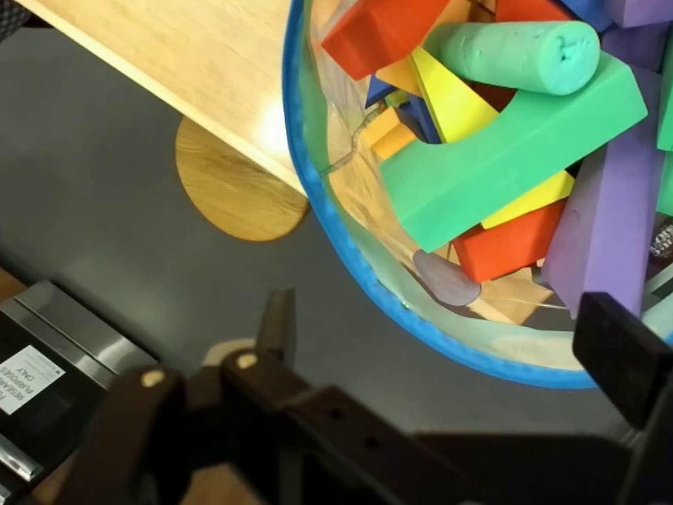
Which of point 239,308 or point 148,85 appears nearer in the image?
point 148,85

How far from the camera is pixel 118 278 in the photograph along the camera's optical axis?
2.441 meters

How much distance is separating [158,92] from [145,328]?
2068mm

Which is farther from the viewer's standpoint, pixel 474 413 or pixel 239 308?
pixel 239 308

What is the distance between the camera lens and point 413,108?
43.5 cm

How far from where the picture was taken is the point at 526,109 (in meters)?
0.309

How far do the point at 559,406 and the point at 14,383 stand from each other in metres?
2.171

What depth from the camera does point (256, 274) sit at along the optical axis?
2099 mm

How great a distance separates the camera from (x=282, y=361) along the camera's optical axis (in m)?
0.121

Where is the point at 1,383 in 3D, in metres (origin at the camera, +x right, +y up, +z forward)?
(-1.386, -0.541, 2.149)

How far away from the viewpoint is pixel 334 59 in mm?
358

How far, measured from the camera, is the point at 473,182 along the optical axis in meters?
0.310

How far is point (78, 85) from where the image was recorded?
199.7 cm

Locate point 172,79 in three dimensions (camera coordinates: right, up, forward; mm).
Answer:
(-210, 223, 665)

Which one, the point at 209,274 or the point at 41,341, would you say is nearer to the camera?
the point at 209,274

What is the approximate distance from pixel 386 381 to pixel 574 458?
6.793ft

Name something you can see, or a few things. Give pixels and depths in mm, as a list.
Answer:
- green cylinder [514, 57]: 291 mm
- long purple block [609, 217]: 324 mm
- big green block [518, 148]: 300 mm

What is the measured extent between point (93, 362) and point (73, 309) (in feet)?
1.073
